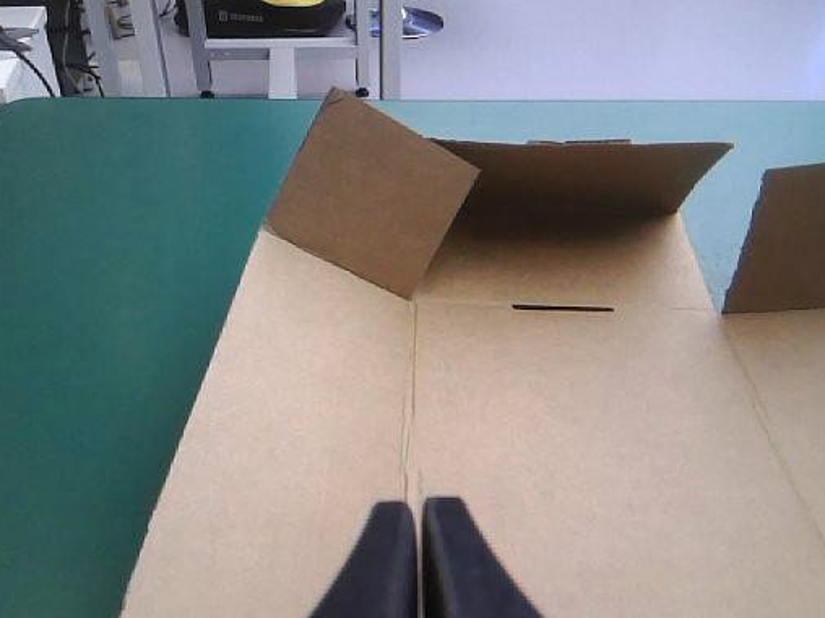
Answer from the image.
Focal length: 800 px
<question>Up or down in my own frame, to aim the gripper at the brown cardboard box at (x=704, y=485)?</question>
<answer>Down.</answer>
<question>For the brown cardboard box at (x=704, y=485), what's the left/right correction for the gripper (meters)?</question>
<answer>Right 0.132 m.</answer>
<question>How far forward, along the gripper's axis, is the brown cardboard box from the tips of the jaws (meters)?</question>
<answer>0.214 m.</answer>
